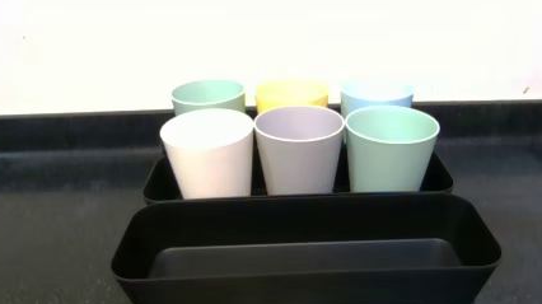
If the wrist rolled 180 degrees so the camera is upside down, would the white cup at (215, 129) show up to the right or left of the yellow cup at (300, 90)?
right
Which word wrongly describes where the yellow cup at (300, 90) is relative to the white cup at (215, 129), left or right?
left
